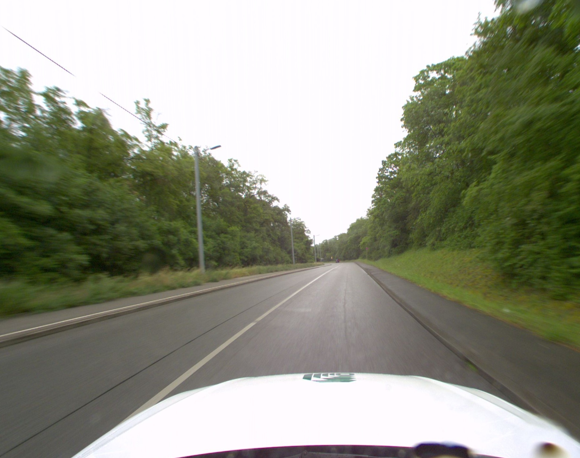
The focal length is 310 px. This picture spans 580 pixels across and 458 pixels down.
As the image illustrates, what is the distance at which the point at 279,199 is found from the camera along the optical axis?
7765 centimetres

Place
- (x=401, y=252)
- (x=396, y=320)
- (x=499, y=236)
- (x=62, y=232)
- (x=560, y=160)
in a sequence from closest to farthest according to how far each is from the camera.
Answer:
(x=396, y=320) → (x=560, y=160) → (x=499, y=236) → (x=62, y=232) → (x=401, y=252)

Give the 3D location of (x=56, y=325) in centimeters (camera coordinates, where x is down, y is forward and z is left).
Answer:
(209, 727, 499)

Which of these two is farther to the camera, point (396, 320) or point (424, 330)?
point (396, 320)

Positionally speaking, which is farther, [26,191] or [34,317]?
[26,191]

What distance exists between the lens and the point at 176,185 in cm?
2829

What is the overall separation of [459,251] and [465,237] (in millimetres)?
1339

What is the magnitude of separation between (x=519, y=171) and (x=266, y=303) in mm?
8334

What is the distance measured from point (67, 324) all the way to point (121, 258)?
10.3 meters

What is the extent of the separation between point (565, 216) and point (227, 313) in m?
9.45

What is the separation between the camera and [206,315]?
8441mm

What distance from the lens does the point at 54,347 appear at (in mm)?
5803

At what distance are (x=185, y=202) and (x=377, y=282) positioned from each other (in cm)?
2136

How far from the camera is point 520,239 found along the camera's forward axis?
956 cm

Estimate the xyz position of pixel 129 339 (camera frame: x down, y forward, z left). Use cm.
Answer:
(203, 605, 293)

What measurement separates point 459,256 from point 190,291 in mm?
14486

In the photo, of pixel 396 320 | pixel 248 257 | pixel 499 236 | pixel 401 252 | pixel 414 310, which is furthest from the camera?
pixel 401 252

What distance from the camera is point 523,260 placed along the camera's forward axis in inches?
345

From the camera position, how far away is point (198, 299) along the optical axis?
11729mm

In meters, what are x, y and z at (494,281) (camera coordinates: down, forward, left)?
(1.89, 10.56, -7.42)

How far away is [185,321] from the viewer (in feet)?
25.3

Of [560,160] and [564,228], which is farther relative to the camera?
[560,160]

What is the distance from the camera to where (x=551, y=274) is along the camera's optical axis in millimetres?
7312
